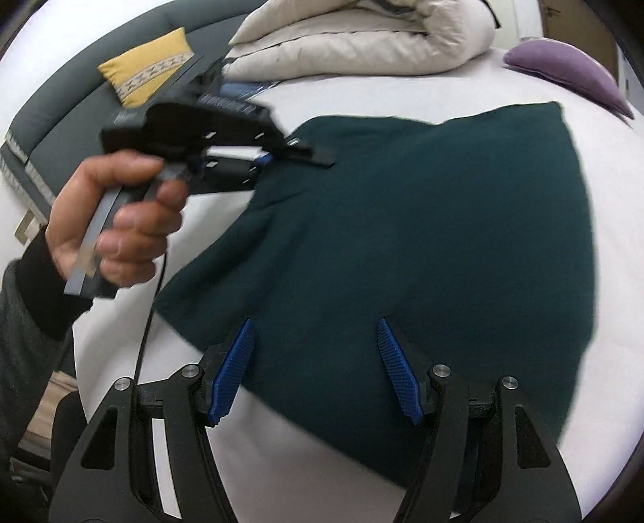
- distance the spot at pixel (445, 387) to the white bed sheet at (322, 474): 4 inches
- real distance the spot at pixel (211, 270) to the spot at pixel (117, 213): 3 inches
- the white bed sheet at (322, 474) camera distance: 4 inches
- more distant: the spot at pixel (216, 226) or the spot at pixel (305, 406): the spot at pixel (216, 226)
- camera depth of the spot at pixel (445, 387): 3 inches
